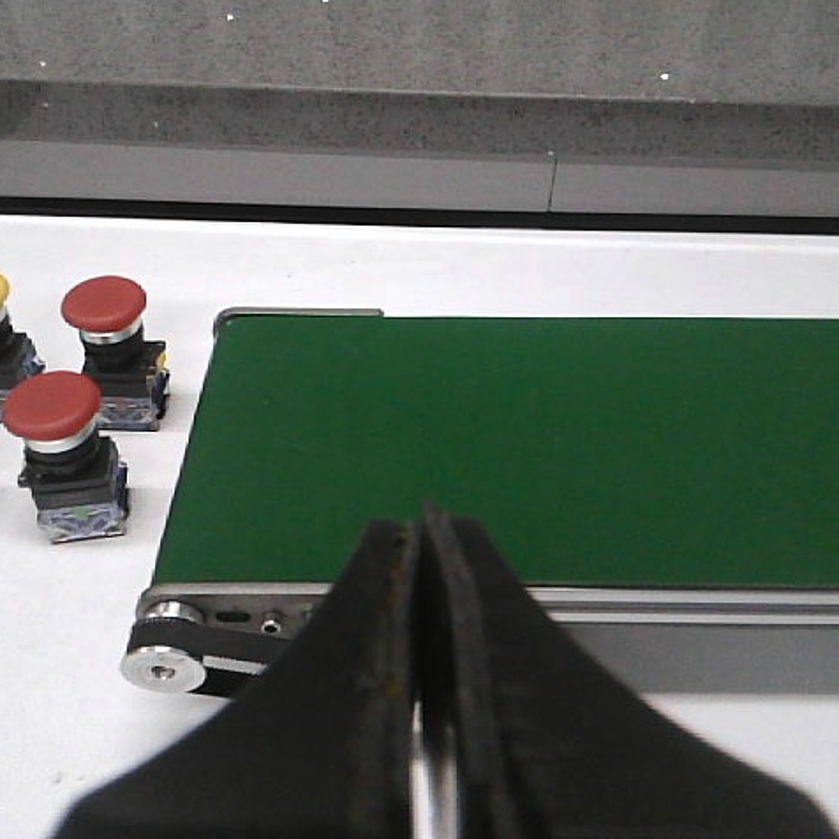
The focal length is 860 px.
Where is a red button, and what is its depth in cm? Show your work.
Position in the image: (103, 305)
Endpoints: (62, 304), (145, 304)
Size in the image = 145 - 62 = 83 px
Real size ≈ 3.7 cm
Distance = focal length · real size / size in the image = 860 · 3.7 / 83 = 38.3 cm
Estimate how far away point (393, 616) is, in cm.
9.0
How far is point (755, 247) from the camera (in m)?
0.58
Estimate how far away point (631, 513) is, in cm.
32.4
